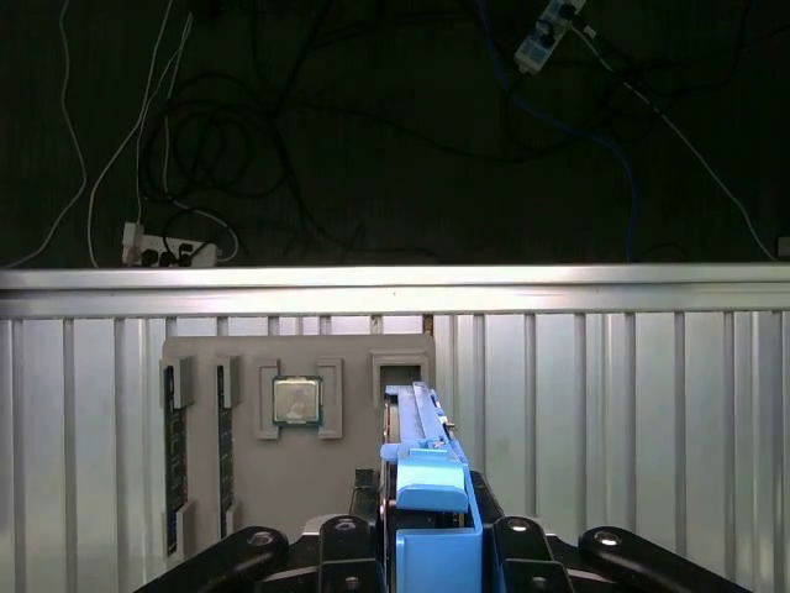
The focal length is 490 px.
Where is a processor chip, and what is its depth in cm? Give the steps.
Location: (298, 394)
Endpoints: (297, 377), (297, 424)
Size in the image = 424 - 377 = 47 px
Physical size ≈ 3.5 cm
Depth = focal length * physical size / size in the image = 490 * 3.5 / 47 = 36.5 cm
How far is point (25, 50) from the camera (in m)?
1.22
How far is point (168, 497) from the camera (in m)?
0.34
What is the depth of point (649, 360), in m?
0.38
